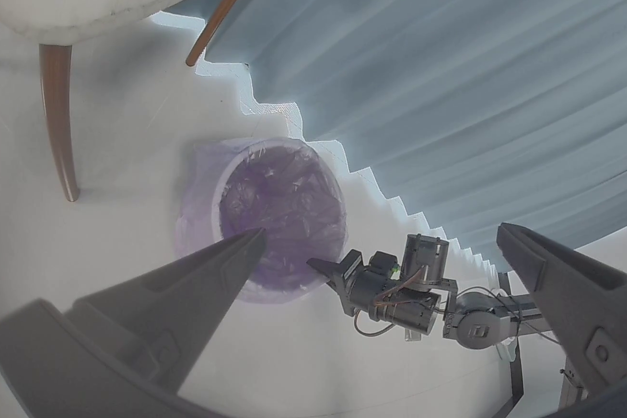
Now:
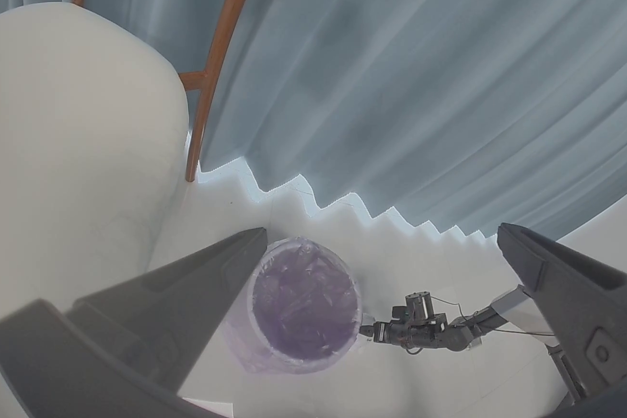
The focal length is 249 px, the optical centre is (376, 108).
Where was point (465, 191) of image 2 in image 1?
[446, 173]
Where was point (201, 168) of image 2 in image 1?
[205, 55]
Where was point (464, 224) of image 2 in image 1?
[431, 213]
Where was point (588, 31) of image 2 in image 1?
[600, 40]
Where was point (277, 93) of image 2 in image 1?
[310, 1]
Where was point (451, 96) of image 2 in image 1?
[469, 51]
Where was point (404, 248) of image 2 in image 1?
[369, 215]
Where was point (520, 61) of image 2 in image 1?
[535, 47]
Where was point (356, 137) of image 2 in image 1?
[365, 74]
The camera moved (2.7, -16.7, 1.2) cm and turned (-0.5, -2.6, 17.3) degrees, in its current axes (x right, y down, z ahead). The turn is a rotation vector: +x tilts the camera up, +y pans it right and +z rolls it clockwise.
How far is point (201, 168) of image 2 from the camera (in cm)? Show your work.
Same point in image 1: (205, 55)
Lens distortion: too large to triangulate
Depth ≈ 58.5 cm
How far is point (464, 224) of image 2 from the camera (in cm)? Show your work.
Same point in image 1: (431, 213)
Lens distortion: too large to triangulate
Depth ≈ 102.5 cm
